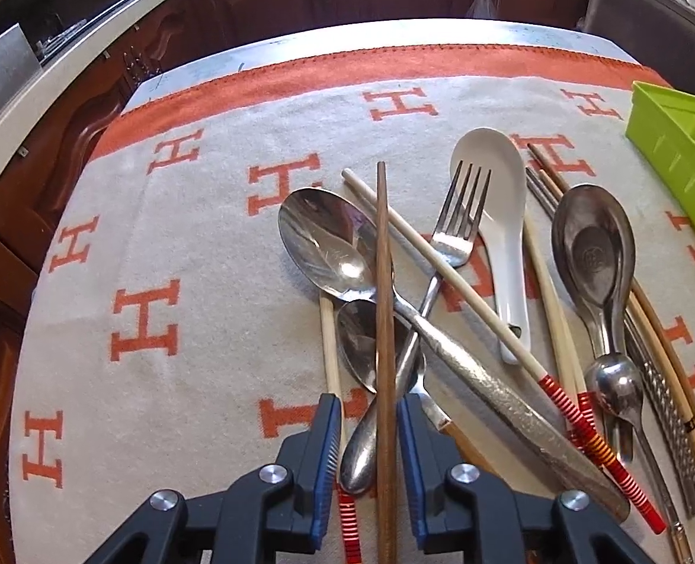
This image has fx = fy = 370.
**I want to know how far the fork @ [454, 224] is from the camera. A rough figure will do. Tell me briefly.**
It's about 176mm away.

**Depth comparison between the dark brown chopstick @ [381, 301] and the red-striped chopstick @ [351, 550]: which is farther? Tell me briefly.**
The dark brown chopstick is more distant.

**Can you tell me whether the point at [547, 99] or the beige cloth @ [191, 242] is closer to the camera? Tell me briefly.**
The nearer one is the beige cloth @ [191, 242].

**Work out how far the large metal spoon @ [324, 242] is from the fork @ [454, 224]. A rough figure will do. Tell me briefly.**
Approximately 67mm.

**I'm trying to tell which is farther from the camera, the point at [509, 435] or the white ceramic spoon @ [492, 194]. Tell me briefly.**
The white ceramic spoon @ [492, 194], by depth.

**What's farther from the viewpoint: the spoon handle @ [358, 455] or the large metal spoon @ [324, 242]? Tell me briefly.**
That would be the large metal spoon.

